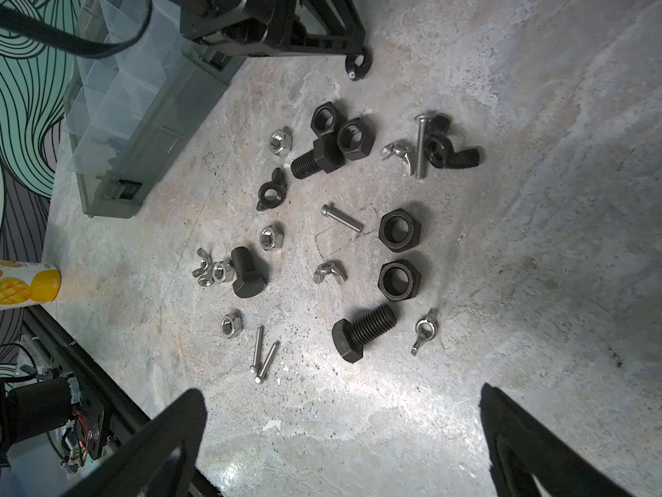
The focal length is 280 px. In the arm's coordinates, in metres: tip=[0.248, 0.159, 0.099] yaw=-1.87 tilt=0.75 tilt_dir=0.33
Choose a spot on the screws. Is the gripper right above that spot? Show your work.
Screws: at (365, 333)
Spot straight below the gripper: (409, 348)
Error right in the image ≈ -0.024 m
Error up in the image ≈ 0.009 m
Image right, in the arm's axes = (cos(yaw), sin(yaw)) = (cos(-1.87), sin(-1.87)) = (-0.295, -0.956)
Image up, in the arm's axes = (-sin(yaw), cos(yaw)) = (0.956, -0.295)
Move = error right × image right + error up × image up = -0.024 × (-0.295, -0.956) + 0.009 × (0.956, -0.295) = (0.016, 0.020) m
New position = tip + move = (0.248, 0.159) + (0.016, 0.020) = (0.264, 0.179) m
Distance to move = √(0.016² + 0.020²) = 0.026 m
Lined up (within 0.02 m)? 0.026 ≥ 0.02, so no
